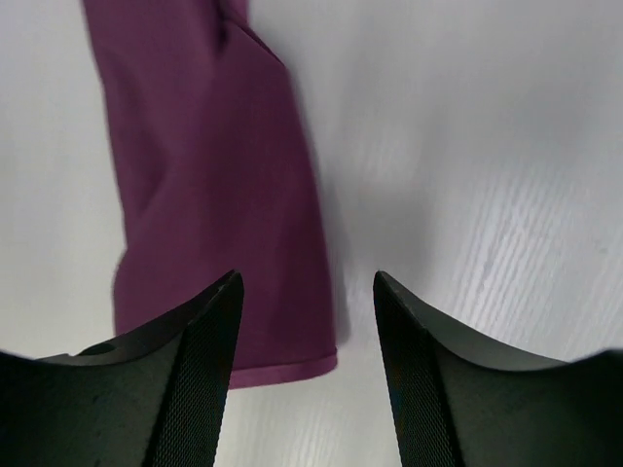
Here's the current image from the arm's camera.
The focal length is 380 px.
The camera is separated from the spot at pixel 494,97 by 0.162 m.
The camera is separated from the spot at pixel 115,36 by 0.188 m.
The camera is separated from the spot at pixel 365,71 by 0.175 m.
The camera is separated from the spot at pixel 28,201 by 0.250 m.
